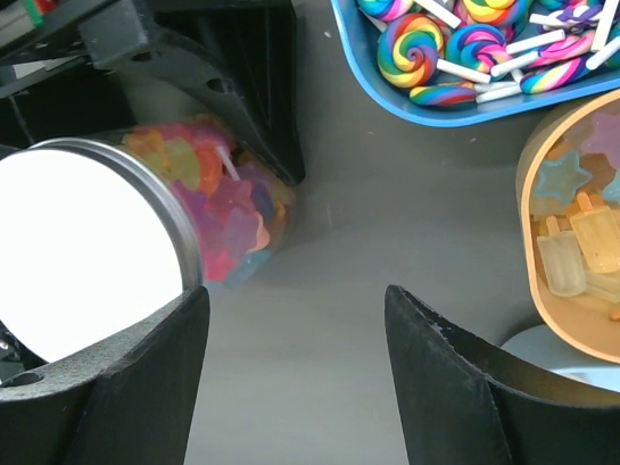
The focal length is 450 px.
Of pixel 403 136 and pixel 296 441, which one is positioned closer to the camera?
pixel 403 136

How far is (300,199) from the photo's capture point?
23.2 centimetres

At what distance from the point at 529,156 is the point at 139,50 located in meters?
0.134

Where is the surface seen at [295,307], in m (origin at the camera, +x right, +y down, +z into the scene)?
(-0.009, 0.043, 0.258)

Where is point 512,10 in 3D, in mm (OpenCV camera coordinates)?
(71, -78, 157)

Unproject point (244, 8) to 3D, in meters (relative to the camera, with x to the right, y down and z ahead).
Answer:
(-0.023, -0.077, 0.154)

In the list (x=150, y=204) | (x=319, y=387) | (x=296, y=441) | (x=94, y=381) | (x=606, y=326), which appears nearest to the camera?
(x=94, y=381)

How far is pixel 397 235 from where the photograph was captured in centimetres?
22.3

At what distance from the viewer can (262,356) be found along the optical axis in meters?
0.279

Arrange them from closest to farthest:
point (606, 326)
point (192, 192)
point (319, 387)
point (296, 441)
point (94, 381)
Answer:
point (94, 381) → point (192, 192) → point (606, 326) → point (319, 387) → point (296, 441)

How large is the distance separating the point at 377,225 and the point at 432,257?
1.24 inches

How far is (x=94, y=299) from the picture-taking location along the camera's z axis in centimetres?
15.0

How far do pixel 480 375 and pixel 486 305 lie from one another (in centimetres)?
15.6

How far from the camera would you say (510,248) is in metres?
0.207

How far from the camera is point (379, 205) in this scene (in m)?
0.220

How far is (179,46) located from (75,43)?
1.55 inches

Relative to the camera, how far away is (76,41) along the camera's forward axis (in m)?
0.130

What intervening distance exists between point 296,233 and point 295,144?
2.06 inches

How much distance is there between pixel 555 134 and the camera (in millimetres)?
147

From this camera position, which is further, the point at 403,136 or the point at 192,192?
the point at 403,136

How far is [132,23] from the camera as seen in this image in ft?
0.359

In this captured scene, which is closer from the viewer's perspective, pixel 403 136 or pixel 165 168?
pixel 165 168

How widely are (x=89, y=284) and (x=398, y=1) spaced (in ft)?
0.488
